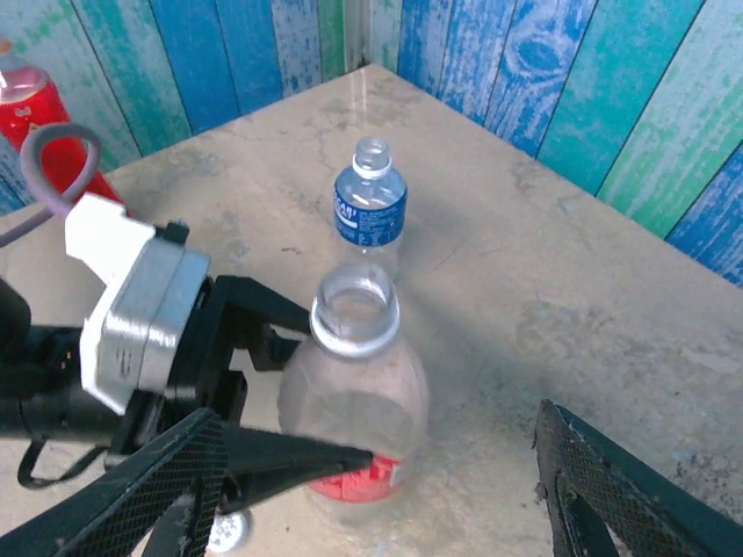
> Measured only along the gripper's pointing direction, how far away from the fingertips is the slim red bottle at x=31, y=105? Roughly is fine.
0.32 metres.
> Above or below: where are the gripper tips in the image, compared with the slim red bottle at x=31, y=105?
Below.
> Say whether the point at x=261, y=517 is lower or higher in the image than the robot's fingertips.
Lower.
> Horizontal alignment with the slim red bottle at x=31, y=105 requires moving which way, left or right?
Left.
